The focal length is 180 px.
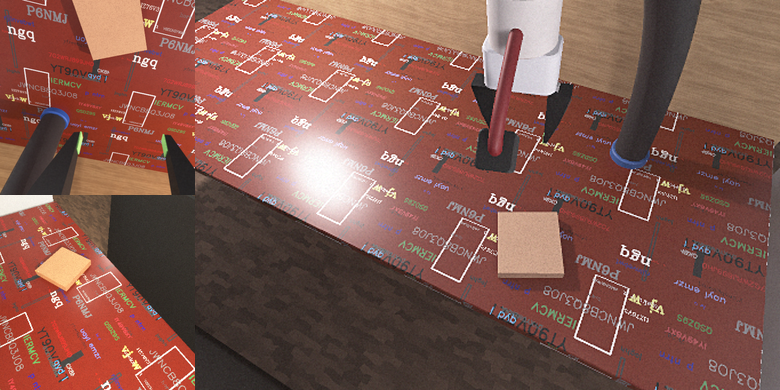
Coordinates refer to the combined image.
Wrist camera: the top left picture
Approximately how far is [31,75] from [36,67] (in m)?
0.032

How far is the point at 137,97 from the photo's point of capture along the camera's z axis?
494 millimetres

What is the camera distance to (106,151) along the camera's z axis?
2.211 feet

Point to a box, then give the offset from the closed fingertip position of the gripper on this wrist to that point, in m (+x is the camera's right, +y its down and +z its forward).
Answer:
(111, 27), offset (0.011, -0.176, 0.224)

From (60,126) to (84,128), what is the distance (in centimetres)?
9.7

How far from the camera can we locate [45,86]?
523 millimetres

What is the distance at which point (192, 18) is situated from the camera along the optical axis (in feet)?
1.130

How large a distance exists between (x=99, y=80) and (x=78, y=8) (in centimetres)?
18.6

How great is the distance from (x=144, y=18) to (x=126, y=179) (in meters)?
0.576

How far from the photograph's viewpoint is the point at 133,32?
0.361 meters

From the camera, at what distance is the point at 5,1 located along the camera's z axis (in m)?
0.396

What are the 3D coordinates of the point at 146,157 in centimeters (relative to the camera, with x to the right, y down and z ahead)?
(19.2, 23.4, 66.5)

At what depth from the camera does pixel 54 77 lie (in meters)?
0.497

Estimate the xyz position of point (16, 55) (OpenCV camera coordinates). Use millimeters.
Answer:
(-204, -106, 475)

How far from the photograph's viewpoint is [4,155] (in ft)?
2.292
